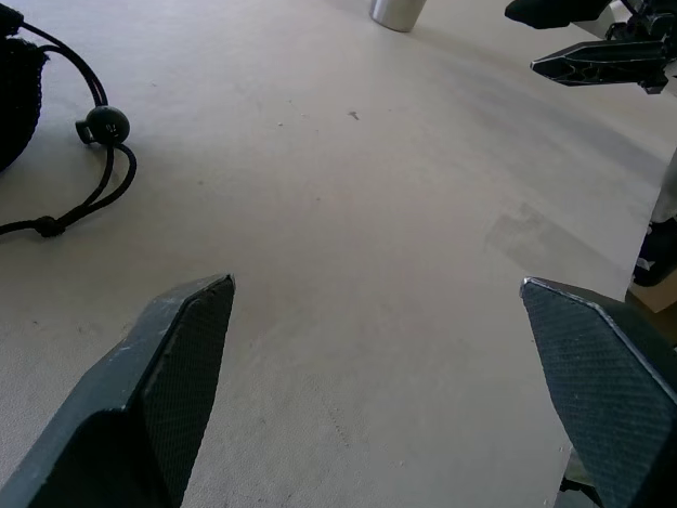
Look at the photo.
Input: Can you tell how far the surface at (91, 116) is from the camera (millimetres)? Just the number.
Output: 214
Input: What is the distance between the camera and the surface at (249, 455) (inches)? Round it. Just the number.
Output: 6
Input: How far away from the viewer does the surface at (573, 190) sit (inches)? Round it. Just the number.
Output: 14
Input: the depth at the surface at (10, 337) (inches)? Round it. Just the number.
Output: 6
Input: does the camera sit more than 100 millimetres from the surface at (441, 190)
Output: yes
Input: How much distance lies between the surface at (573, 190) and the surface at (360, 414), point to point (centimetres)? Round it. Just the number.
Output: 29
